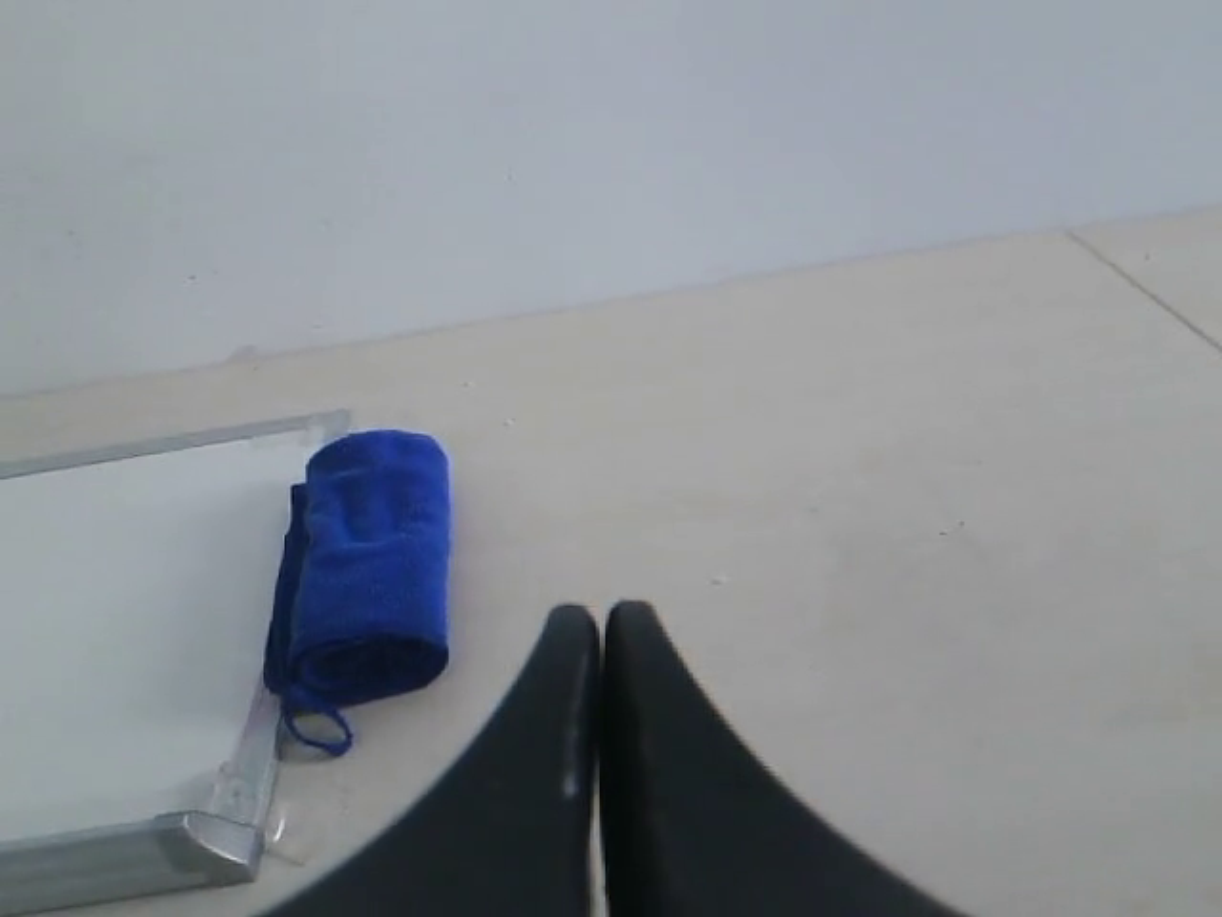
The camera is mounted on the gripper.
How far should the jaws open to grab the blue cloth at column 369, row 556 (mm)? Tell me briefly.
Probably around 80 millimeters.

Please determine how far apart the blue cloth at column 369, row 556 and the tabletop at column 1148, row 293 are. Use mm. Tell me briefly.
Around 495 millimeters.

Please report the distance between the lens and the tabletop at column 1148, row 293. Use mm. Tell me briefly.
About 591 millimeters from the camera.

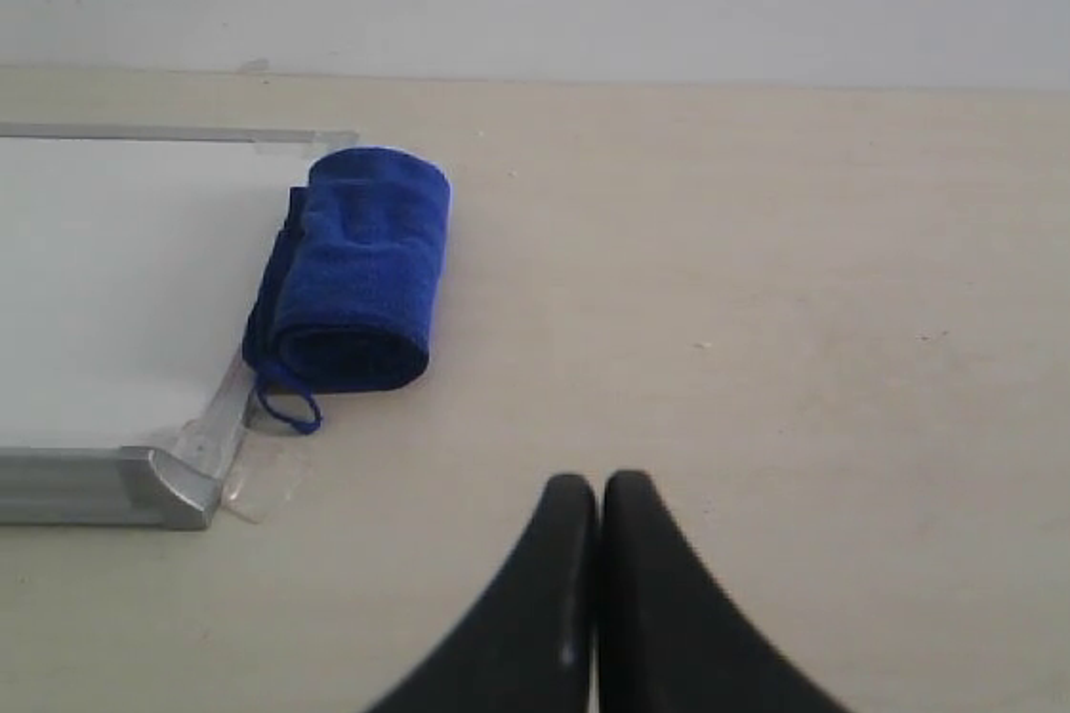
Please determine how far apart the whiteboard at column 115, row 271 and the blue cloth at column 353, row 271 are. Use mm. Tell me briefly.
Around 149 millimeters.

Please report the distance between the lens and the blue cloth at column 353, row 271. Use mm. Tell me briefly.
About 402 millimeters from the camera.

